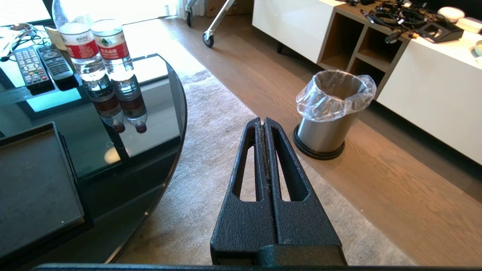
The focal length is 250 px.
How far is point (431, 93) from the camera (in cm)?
96.1
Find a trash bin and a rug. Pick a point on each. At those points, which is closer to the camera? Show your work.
Trash bin: pixel (317, 132), depth ≈ 98.3 cm
Rug: pixel (170, 242), depth ≈ 78.4 cm
Comparison: 78.4 < 98.3
Closer: rug
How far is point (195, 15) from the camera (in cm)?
202.5
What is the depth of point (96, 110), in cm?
52.9
